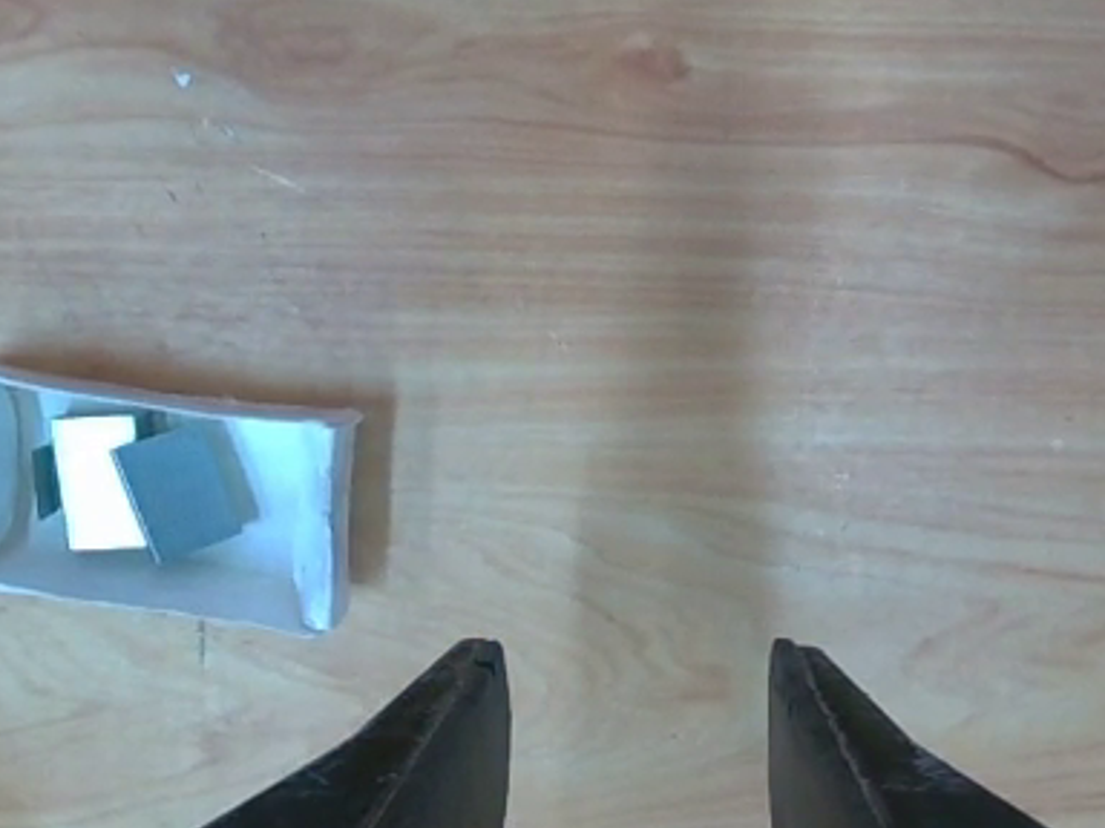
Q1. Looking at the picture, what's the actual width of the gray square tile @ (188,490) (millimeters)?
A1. 15

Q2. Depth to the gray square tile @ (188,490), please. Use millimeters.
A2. 174

